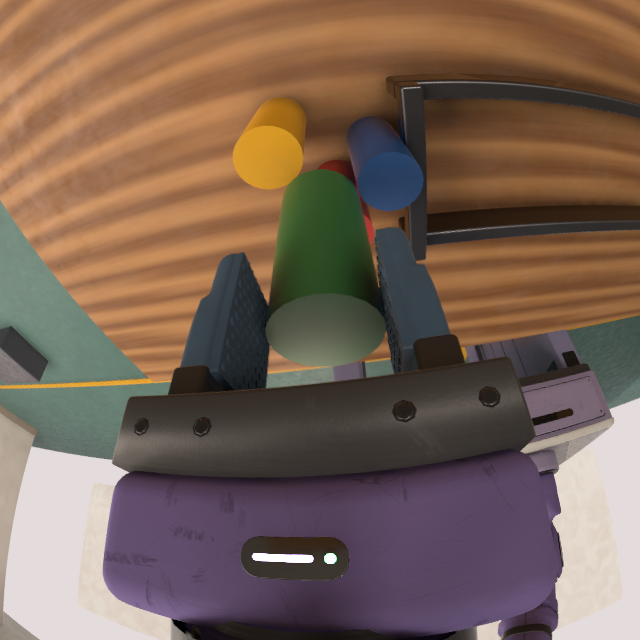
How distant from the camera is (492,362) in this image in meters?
0.064

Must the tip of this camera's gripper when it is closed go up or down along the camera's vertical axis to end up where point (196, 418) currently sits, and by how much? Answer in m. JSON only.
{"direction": "down", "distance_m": 0.039}

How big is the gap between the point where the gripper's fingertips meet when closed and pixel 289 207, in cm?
5.3

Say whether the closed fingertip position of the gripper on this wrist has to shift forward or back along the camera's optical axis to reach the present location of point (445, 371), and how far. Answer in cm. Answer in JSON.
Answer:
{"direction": "back", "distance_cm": 6.5}

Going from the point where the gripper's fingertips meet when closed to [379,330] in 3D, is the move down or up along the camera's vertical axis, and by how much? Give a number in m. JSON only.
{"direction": "down", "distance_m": 0.021}

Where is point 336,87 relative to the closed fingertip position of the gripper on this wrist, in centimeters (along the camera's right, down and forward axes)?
(1.5, -18.9, 11.2)

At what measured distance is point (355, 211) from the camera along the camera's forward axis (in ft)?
0.519

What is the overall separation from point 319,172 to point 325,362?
0.105 meters

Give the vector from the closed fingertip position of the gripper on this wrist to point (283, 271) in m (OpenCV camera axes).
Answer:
(-0.014, -0.002, -0.001)

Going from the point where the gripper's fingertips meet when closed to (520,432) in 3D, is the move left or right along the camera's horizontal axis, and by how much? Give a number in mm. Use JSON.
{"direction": "right", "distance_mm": 39}

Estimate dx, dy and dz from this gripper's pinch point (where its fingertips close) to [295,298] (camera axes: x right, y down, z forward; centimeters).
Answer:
(-0.8, 1.0, -1.6)

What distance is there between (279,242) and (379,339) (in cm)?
6.3

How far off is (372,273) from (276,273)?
40 millimetres

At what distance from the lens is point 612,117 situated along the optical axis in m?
0.220

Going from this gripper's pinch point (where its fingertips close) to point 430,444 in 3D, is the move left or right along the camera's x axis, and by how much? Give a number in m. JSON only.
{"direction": "right", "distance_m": 0.021}

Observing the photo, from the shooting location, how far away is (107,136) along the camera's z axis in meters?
0.256

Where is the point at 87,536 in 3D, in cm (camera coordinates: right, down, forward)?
(-564.3, 525.5, 538.9)

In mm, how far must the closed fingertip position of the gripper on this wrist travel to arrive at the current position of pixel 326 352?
33

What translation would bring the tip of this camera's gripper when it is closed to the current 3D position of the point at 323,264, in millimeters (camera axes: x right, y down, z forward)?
(2, -4, -8)

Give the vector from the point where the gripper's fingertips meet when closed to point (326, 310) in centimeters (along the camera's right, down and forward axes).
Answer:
(0.3, 1.4, -1.1)
